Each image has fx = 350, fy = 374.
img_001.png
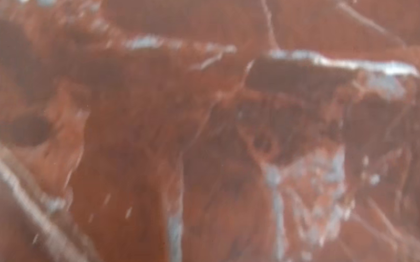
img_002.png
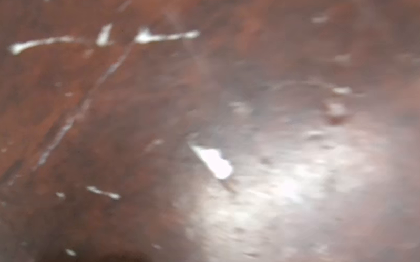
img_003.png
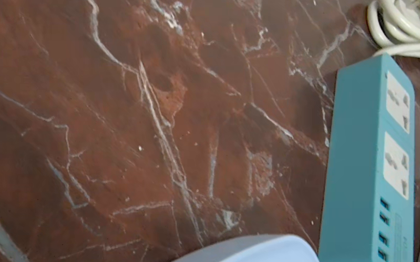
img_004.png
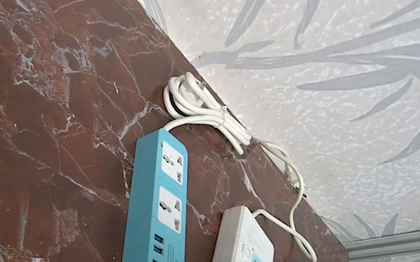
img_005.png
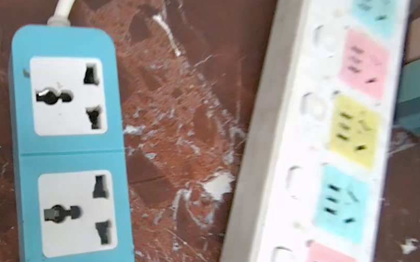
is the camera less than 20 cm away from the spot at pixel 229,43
nope
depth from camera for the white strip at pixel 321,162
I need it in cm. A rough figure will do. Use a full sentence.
The picture puts the white strip at pixel 321,162 at a depth of 23 cm.
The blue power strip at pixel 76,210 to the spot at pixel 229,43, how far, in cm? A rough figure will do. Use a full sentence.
A string stretched from the blue power strip at pixel 76,210 to the spot at pixel 229,43 would measure 15 cm.
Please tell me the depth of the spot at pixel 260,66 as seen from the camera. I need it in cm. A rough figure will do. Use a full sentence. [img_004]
The spot at pixel 260,66 has a depth from the camera of 61 cm.
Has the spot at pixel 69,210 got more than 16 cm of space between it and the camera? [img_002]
nope
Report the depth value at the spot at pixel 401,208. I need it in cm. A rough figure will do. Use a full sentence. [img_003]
The z-distance from the camera to the spot at pixel 401,208 is 28 cm.
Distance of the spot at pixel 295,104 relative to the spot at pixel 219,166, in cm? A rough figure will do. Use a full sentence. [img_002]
The direct distance between the spot at pixel 219,166 and the spot at pixel 295,104 works out to 2 cm.
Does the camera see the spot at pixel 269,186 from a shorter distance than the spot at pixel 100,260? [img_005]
nope
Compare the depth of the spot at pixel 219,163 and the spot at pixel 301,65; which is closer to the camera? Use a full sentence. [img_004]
Of the spot at pixel 219,163 and the spot at pixel 301,65, the shallower in depth is the spot at pixel 219,163.
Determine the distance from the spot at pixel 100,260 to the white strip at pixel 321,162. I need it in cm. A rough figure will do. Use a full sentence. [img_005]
The vector from the spot at pixel 100,260 to the white strip at pixel 321,162 has a length of 14 cm.
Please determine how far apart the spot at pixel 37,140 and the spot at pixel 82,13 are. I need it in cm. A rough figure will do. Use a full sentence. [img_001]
The direct distance between the spot at pixel 37,140 and the spot at pixel 82,13 works out to 4 cm.
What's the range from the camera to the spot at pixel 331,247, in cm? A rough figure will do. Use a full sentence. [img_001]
The picture puts the spot at pixel 331,247 at a depth of 12 cm.
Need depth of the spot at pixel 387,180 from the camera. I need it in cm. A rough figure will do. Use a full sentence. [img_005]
The distance between the lens and the spot at pixel 387,180 is 30 cm.
